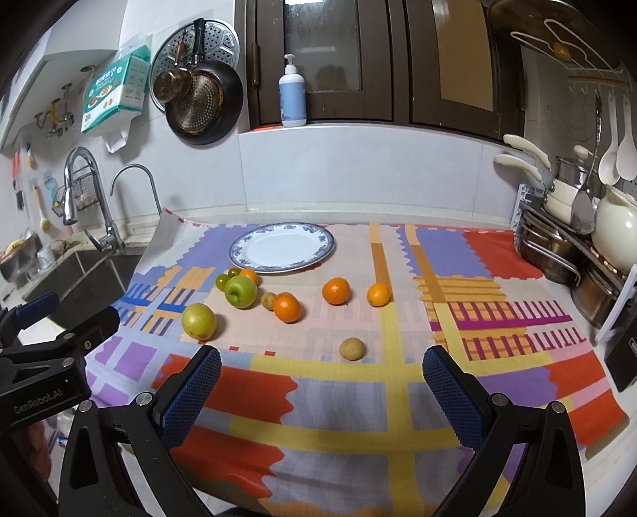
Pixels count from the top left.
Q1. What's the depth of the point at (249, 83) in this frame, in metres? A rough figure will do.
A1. It's roughly 0.47 metres from the lens.

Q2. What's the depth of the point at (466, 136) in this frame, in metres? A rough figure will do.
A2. It's roughly 0.47 metres from the lens.

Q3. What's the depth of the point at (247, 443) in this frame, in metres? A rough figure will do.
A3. It's roughly 0.19 metres from the lens.

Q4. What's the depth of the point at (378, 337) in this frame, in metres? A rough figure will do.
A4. It's roughly 0.30 metres from the lens.

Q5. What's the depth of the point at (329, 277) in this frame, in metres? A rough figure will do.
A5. It's roughly 0.42 metres from the lens.

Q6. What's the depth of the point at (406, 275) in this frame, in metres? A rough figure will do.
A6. It's roughly 0.42 metres from the lens.

